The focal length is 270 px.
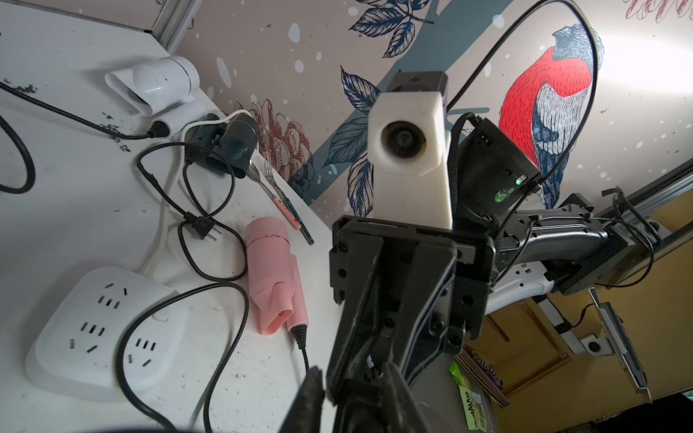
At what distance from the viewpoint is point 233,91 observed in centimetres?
69.9

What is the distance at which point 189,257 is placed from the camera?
35.7cm

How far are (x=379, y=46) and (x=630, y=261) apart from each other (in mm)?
550

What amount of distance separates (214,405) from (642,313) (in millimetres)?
979

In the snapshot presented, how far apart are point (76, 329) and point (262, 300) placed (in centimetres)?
18.6

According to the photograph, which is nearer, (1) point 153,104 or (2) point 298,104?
(1) point 153,104

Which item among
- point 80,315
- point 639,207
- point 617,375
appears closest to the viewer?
point 80,315

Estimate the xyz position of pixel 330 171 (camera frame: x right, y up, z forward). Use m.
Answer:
(-0.040, 0.110, 0.724)

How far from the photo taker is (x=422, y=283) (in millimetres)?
137

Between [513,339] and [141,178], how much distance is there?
3.260 ft

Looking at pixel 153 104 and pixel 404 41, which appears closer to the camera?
pixel 153 104

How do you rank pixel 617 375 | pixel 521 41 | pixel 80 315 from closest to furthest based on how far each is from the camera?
pixel 80 315 < pixel 521 41 < pixel 617 375

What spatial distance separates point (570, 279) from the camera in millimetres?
395

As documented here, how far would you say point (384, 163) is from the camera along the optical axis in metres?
0.139

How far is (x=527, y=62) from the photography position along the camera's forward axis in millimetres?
536

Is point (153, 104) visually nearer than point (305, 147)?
Yes

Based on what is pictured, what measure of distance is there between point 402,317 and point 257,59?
2.289 feet

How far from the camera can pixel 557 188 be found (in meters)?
0.624

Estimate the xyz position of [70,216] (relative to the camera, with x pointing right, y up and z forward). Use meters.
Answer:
(-0.294, 0.000, 0.299)

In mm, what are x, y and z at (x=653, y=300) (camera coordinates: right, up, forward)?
(768, -197, 670)

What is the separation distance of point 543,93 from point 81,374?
771 millimetres

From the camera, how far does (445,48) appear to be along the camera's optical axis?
0.553 metres

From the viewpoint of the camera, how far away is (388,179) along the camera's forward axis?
15.6 centimetres
